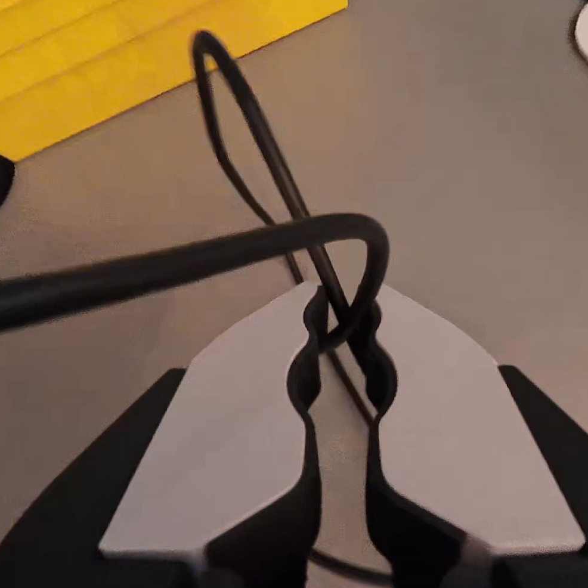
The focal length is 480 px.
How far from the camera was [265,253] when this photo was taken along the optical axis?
79 millimetres

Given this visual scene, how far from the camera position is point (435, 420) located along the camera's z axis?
0.08 m

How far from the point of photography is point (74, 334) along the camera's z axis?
0.32 metres

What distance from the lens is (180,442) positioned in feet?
0.27

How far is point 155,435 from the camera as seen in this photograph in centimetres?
8.3

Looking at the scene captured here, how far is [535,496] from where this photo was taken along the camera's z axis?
66 millimetres

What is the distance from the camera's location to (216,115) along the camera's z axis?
0.34 metres

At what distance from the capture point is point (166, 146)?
0.35m

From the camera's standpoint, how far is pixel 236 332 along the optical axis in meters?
0.11
